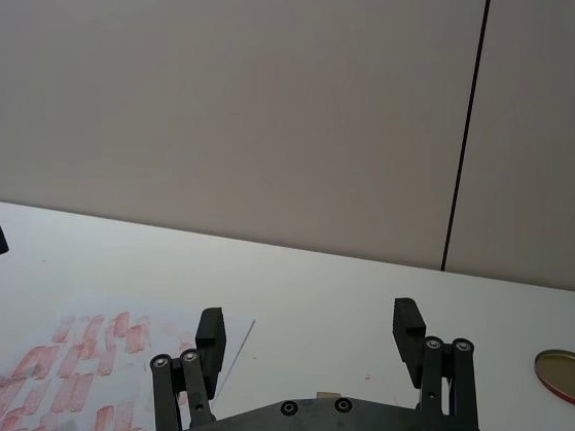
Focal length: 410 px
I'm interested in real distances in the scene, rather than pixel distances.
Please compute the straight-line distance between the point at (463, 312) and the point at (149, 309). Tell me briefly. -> Somewhere around 33.9 cm.
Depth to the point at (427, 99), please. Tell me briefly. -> Estimated at 44.0 cm.
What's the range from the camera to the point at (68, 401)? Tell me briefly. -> About 34.1 cm from the camera.
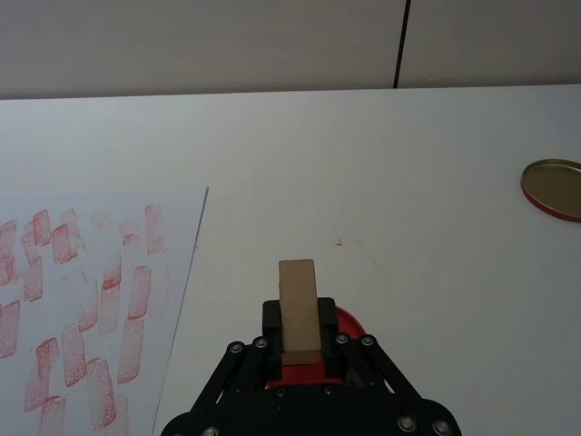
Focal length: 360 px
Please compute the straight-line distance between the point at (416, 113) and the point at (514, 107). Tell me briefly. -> Somewhere around 9.1 cm.
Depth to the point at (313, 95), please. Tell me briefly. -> Estimated at 36.8 cm.
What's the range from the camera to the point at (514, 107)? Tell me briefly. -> About 33.4 cm from the camera.
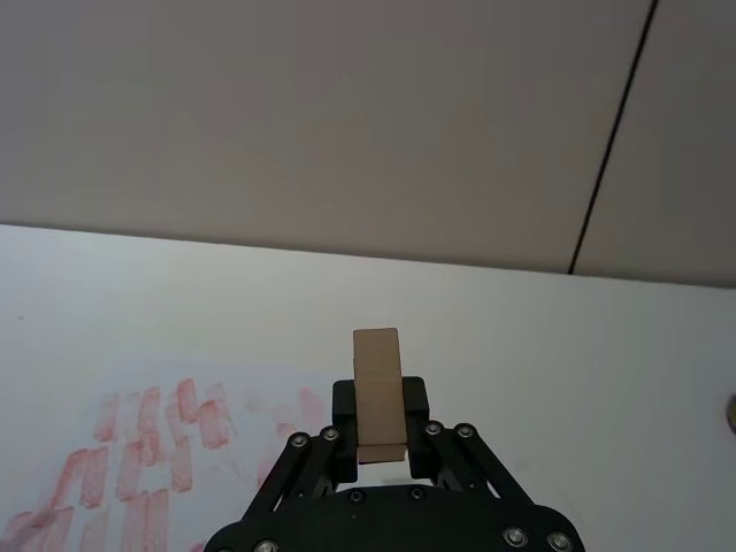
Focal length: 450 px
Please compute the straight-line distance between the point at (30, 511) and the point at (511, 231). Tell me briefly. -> Somewhere around 40.6 cm.
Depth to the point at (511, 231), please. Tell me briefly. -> Estimated at 41.1 cm.
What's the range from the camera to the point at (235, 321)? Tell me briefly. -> About 38.5 cm from the camera.
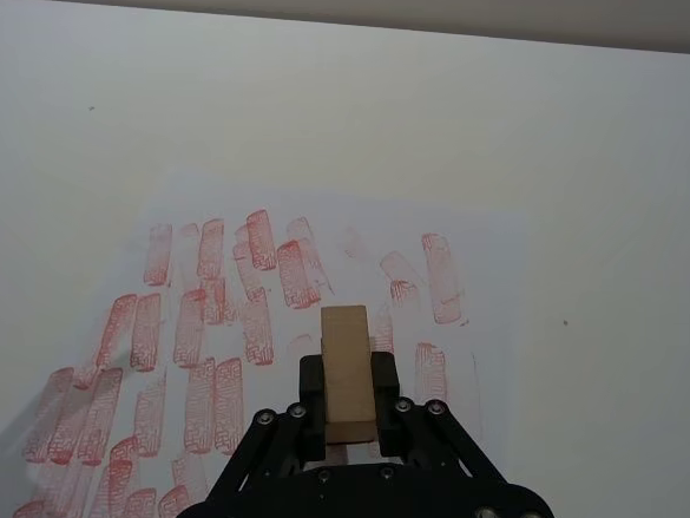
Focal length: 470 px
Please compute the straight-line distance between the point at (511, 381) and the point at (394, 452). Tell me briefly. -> Somewhere around 5.4 cm.
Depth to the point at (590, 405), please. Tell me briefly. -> Estimated at 16.7 cm.
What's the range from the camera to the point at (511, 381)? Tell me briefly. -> About 17.4 cm from the camera.
